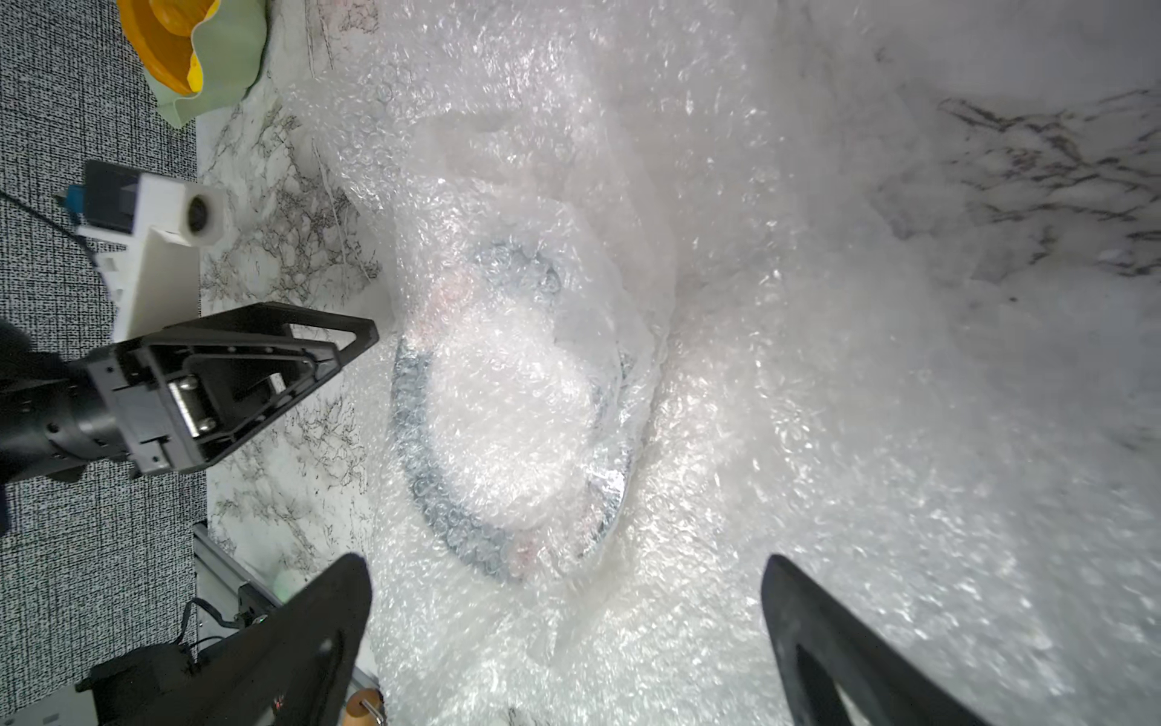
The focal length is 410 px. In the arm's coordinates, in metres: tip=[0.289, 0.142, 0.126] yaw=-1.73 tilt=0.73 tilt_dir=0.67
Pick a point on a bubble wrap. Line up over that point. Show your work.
Bubble wrap: at (586, 160)
Going straight down, the gripper lands at: (703, 470)
Offset right in the image: about -0.063 m
Offset up in the image: about 0.150 m
Image right, in the arm's axes = (cos(yaw), sin(yaw)) = (cos(-1.73), sin(-1.73)) = (-0.159, -0.987)
Image up, in the arm's axes = (-sin(yaw), cos(yaw)) = (0.987, -0.159)
Move = offset right * image right + offset up * image up = -0.063 * (-0.159, -0.987) + 0.150 * (0.987, -0.159) = (0.158, 0.038) m
New position = tip + move = (0.289, 0.142) + (0.158, 0.038) = (0.447, 0.180) m
Distance to move = sqrt(0.158^2 + 0.038^2) = 0.163 m
Lined up before the move (within 0.02 m)? 0.163 >= 0.02, so no
